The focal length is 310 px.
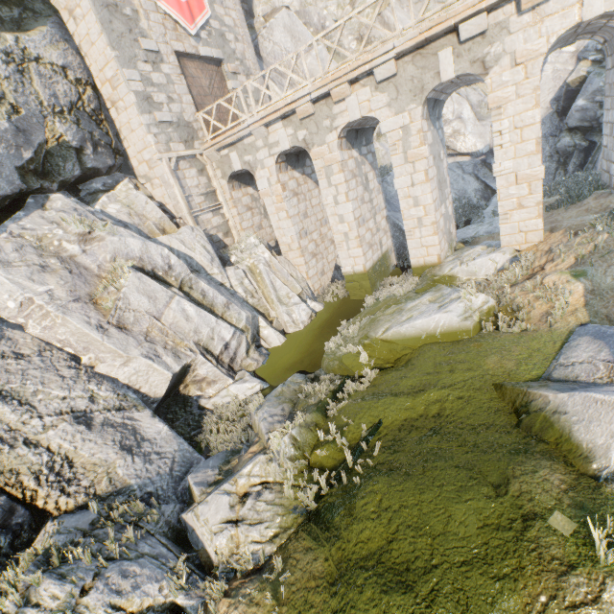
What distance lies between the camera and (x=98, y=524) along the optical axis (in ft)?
18.9

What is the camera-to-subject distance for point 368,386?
7.47 meters

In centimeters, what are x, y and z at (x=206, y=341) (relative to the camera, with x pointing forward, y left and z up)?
(1038, 339, -115)

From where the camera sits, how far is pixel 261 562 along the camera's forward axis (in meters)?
4.98

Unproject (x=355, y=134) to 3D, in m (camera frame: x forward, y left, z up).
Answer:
(12.42, -1.96, 6.97)

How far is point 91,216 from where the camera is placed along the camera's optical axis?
1008 centimetres

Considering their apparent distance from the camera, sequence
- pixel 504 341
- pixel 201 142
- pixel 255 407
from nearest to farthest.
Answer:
1. pixel 504 341
2. pixel 255 407
3. pixel 201 142

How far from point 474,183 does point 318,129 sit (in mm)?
13685

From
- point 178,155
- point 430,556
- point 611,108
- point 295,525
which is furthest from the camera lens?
point 178,155

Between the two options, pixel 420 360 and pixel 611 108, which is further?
pixel 611 108

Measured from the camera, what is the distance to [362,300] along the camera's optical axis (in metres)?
13.8

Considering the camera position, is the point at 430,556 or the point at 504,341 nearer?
the point at 430,556

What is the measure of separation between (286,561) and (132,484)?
4.26 meters

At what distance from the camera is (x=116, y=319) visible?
29.0 ft

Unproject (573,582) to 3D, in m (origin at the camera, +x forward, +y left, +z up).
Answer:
(3.00, -2.60, -2.69)

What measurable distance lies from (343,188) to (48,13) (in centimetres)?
1271

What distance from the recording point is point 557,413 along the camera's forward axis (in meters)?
4.59

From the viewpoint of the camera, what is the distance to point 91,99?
12.0 metres

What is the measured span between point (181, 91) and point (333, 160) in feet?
26.1

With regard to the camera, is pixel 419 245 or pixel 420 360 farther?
pixel 419 245

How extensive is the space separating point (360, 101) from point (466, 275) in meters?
6.82

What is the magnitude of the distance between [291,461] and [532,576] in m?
3.96

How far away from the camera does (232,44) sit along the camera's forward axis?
16.2 m
